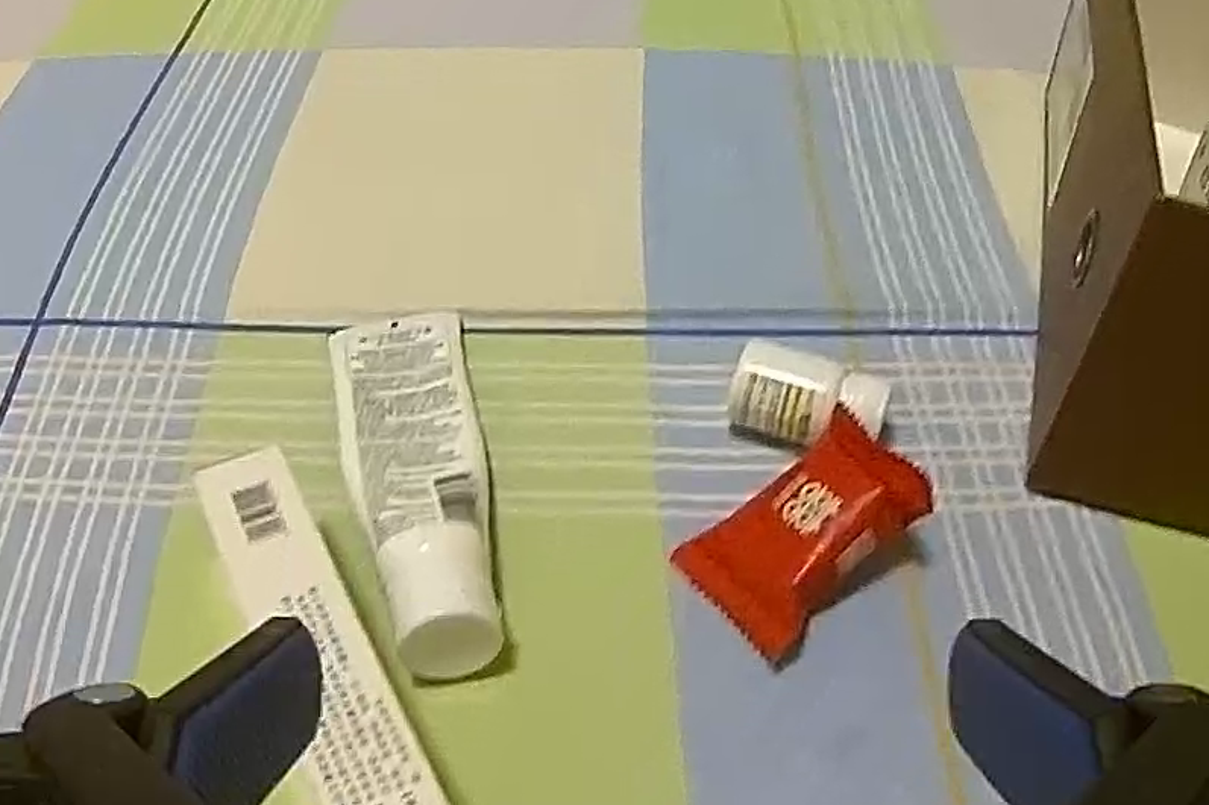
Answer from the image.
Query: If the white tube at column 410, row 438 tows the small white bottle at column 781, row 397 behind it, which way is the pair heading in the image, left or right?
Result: Left.
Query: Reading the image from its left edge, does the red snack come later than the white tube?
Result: Yes.
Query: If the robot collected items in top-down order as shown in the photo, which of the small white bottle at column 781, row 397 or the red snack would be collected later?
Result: The red snack.
